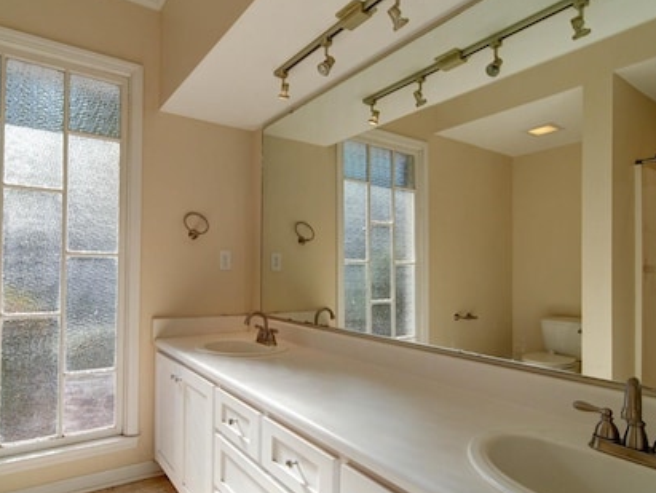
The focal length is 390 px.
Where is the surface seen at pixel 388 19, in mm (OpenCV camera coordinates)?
(184, -761, 1415)

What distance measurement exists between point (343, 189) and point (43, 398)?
177cm

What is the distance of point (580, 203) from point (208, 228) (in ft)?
5.76

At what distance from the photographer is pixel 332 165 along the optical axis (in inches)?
75.9

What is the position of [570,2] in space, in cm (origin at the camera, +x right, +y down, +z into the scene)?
(64, -66, 123)

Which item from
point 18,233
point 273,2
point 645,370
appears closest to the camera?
point 645,370

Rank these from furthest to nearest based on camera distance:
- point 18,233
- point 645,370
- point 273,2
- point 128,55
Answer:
1. point 128,55
2. point 18,233
3. point 273,2
4. point 645,370

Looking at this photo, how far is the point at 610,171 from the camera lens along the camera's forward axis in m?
1.10

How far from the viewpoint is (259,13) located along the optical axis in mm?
1352

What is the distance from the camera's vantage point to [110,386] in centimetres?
187

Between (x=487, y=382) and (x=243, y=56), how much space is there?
151 cm

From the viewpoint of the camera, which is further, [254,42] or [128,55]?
[128,55]

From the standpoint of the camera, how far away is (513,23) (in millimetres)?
1326

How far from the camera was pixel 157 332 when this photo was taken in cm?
198

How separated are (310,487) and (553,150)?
113 cm

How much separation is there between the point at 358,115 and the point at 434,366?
1.10m

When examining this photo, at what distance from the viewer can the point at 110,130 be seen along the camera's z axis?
77.4 inches

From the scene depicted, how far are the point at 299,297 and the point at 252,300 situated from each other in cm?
47

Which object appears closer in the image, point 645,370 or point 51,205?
point 645,370

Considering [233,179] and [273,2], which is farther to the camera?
[233,179]

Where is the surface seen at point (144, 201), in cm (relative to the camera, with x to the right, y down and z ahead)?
(-102, -24, 200)

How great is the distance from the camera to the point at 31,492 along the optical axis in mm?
1578

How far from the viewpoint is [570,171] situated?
46.5 inches
